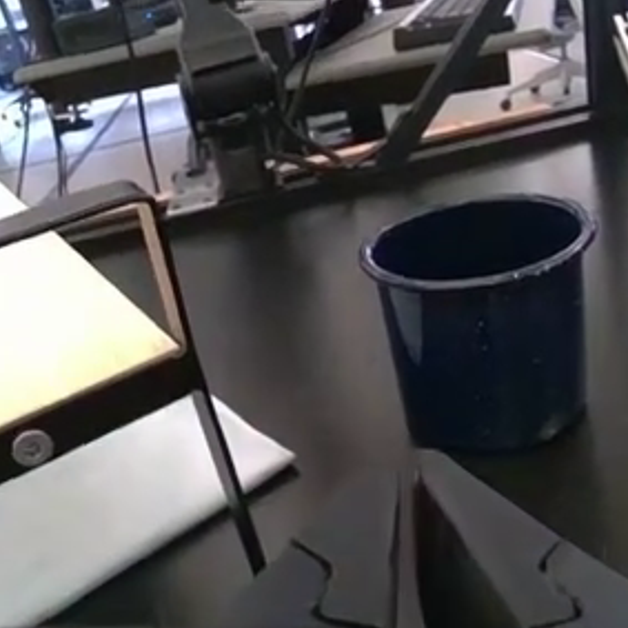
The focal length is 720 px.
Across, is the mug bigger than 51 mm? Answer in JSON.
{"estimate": true}
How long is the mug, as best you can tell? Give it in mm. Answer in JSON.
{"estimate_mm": 118}
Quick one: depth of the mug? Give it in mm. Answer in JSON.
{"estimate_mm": 278}
